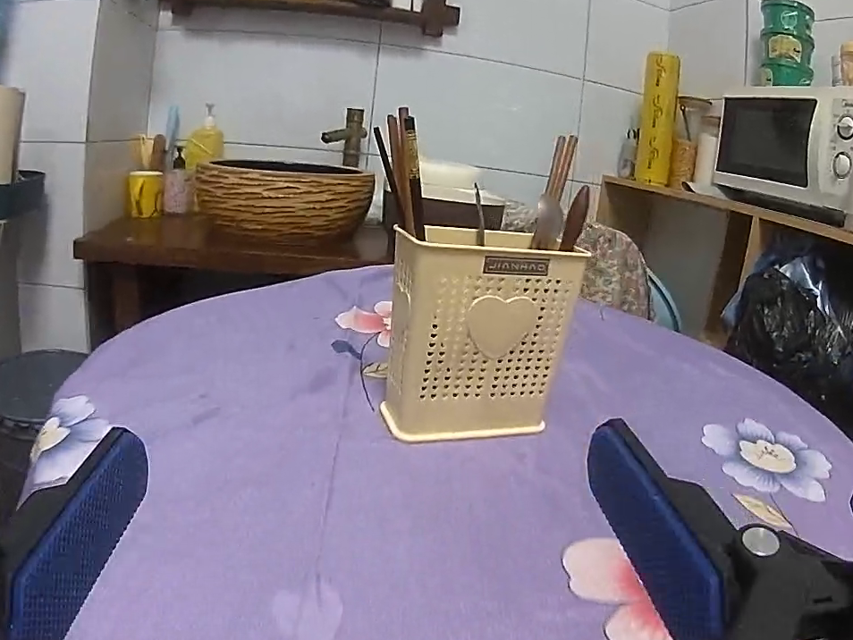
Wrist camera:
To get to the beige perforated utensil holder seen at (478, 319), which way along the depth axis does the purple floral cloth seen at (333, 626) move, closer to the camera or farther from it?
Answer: farther
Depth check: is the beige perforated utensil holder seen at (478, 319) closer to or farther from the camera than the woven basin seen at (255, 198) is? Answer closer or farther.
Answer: closer
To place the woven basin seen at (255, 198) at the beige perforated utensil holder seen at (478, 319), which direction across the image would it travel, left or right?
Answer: right
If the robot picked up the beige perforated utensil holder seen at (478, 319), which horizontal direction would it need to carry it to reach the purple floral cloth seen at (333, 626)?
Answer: left
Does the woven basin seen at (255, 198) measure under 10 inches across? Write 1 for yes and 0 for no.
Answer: 1
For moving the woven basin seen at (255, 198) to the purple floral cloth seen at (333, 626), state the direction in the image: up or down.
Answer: down
